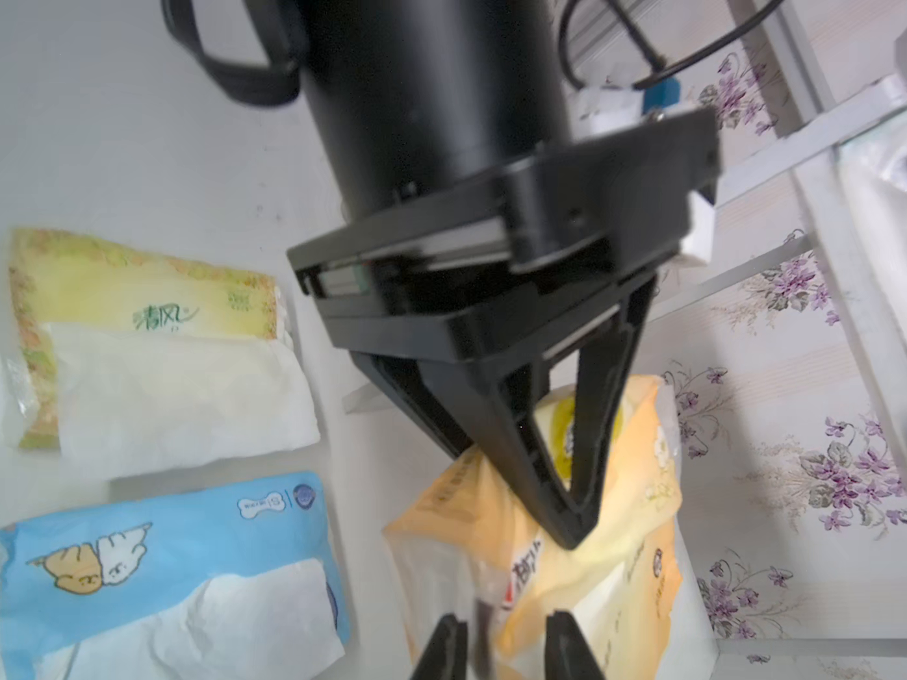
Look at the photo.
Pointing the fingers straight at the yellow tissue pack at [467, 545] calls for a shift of 0.9 centimetres to the left and 1.0 centimetres up.
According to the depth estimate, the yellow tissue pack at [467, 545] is 10.4 centimetres from the camera.
